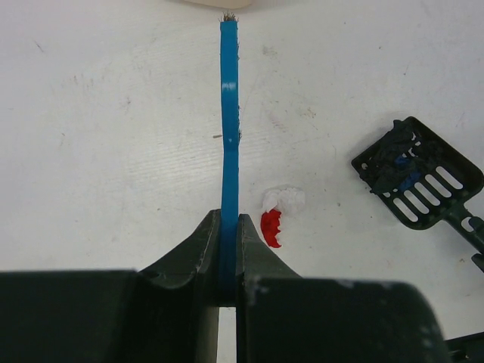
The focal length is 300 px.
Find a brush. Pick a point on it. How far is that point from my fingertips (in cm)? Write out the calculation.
Where the fingertips would meet: at (230, 219), depth ≈ 14.9 cm
Brush: at (228, 113), depth ≈ 13.8 cm
Forward = object depth - fingertip depth = 13.8 - 14.9 = -1.1 cm
Right of the fingertips ≈ 0.0 cm
Down from the fingertips ≈ -5.0 cm
Distance = √(forward² + right² + down²) = √((-1.1)² + 0.0² + (-5.0)²) = 5.1 cm
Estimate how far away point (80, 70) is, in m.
0.382
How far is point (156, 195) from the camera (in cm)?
39.3
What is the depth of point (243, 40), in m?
0.385
